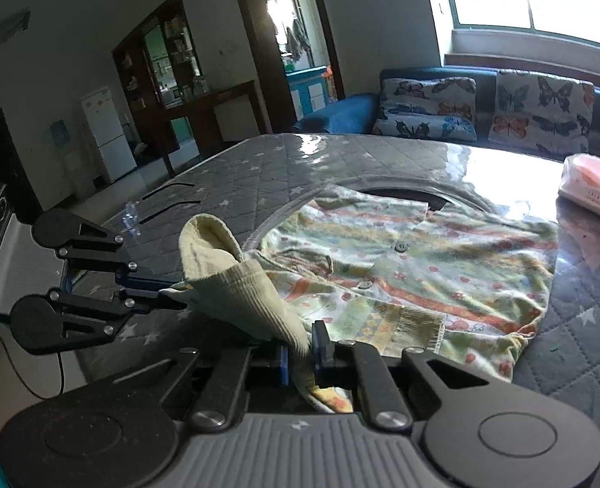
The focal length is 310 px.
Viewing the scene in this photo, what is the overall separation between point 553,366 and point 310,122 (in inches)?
62.16

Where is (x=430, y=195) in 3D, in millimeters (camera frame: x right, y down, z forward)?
(182, -68, 405)

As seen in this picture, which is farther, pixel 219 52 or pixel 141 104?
pixel 141 104

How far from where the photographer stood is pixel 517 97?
124.6cm

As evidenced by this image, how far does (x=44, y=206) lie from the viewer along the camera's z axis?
3522 millimetres

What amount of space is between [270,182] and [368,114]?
1.454 meters

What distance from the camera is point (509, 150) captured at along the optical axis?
1305 millimetres

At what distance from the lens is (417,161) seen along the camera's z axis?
50.7 centimetres

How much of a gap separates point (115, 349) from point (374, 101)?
1945 mm

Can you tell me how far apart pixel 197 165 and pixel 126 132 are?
431.8 centimetres

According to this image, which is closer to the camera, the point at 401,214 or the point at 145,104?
the point at 401,214

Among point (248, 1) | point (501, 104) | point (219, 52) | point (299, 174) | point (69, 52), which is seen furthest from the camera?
point (69, 52)

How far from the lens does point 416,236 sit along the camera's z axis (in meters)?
0.334

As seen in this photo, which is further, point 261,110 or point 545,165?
point 261,110

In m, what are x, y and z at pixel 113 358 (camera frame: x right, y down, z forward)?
(-0.199, 0.120, 0.273)

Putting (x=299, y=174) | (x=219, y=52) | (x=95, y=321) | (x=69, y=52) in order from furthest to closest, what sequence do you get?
(x=69, y=52) → (x=219, y=52) → (x=299, y=174) → (x=95, y=321)

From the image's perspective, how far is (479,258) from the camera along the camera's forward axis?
0.280 m

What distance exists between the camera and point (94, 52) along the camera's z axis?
3.346 metres

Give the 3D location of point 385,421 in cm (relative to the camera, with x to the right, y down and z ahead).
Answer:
(1.7, 3.5, 5.3)

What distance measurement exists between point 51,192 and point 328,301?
16.630 feet

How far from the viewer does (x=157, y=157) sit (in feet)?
13.766

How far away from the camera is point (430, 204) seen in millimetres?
388

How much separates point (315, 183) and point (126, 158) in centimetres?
450.6
